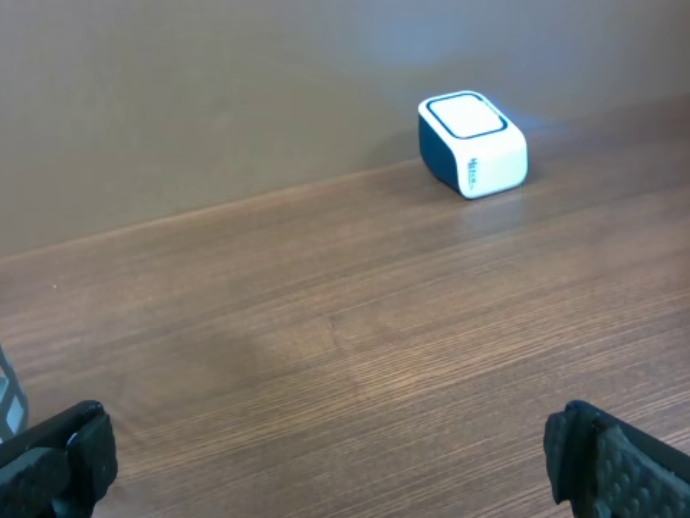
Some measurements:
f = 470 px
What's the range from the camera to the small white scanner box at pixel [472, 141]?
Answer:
0.505 m.
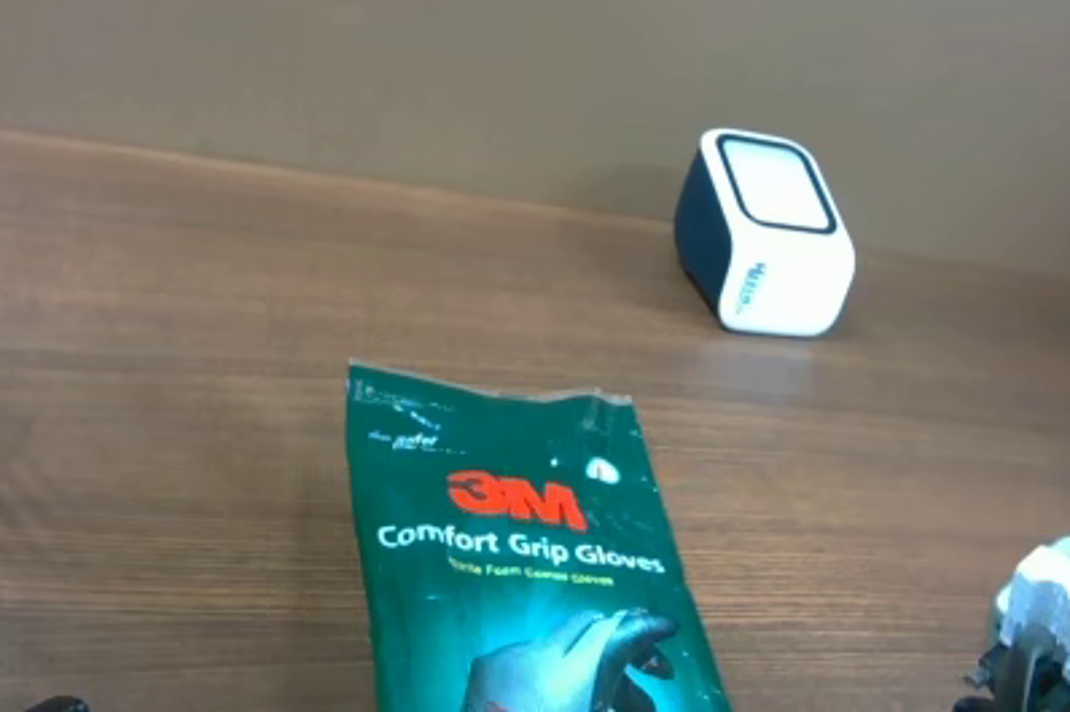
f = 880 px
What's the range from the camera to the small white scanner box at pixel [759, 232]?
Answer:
0.524 m.
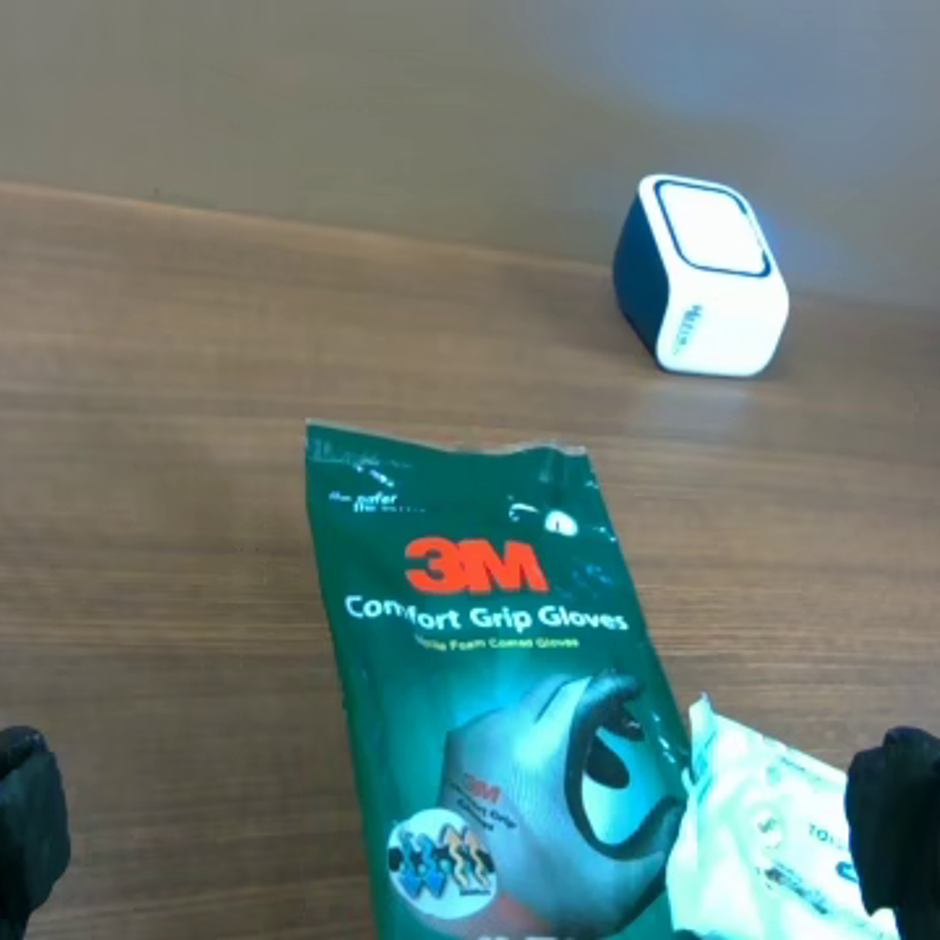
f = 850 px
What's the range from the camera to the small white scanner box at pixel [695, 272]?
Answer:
0.526 m.
